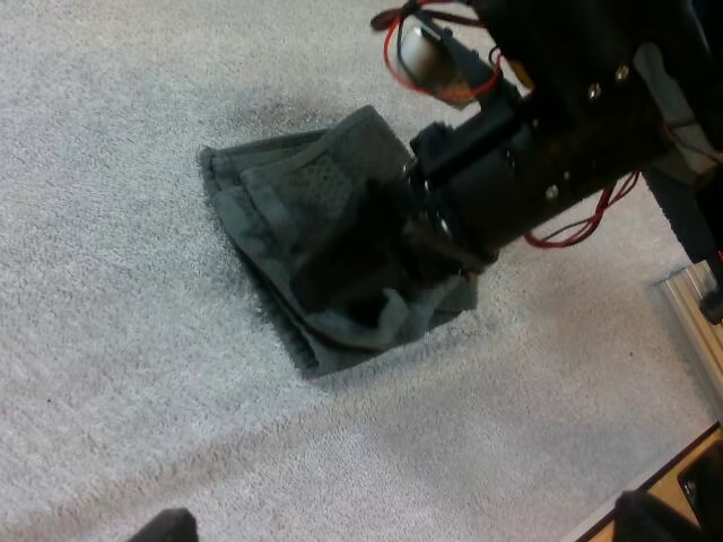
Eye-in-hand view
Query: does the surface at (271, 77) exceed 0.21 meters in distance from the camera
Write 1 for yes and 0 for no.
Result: 1
